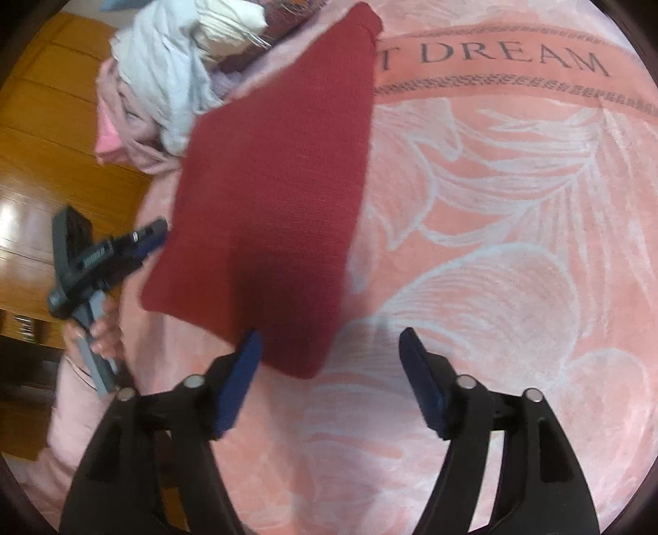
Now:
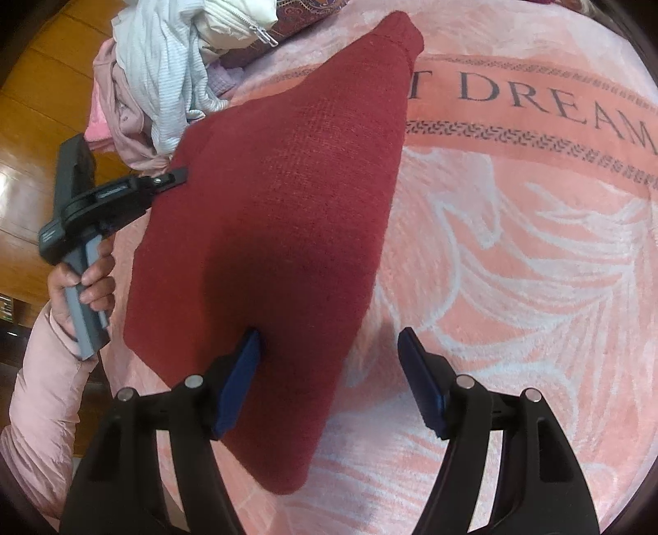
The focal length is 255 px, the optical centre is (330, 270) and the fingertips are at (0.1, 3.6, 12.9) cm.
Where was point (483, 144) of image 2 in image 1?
[441, 90]
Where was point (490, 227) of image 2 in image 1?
[453, 146]
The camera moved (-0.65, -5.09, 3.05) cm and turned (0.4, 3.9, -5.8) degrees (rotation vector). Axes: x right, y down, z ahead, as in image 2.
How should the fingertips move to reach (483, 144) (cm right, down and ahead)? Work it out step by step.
Match in image 1: (441, 90)
Lens distortion: too large to triangulate
Depth by eye ~ 12.4 cm
Right of the camera ~ 9.7 cm
Down from the camera ~ -7.9 cm
Offset = (right, down, depth) - fingertips = (9.7, -7.9, 12.4) - (0.1, 3.6, 12.9) = (9.6, -11.5, -0.5) cm
If I closed now, would that point be between the fingertips? no
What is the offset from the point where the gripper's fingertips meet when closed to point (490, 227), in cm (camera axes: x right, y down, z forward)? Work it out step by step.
Match in image 1: (453, 146)
Lens distortion: too large to triangulate
Depth by eye ~ 11.8 cm
Right of the camera ~ 8.7 cm
Down from the camera ~ -2.3 cm
Offset = (right, down, depth) - fingertips = (8.7, -2.3, 11.8) - (0.1, 3.6, 12.9) = (8.6, -5.9, -1.1) cm
If I closed now, would that point be between the fingertips? no
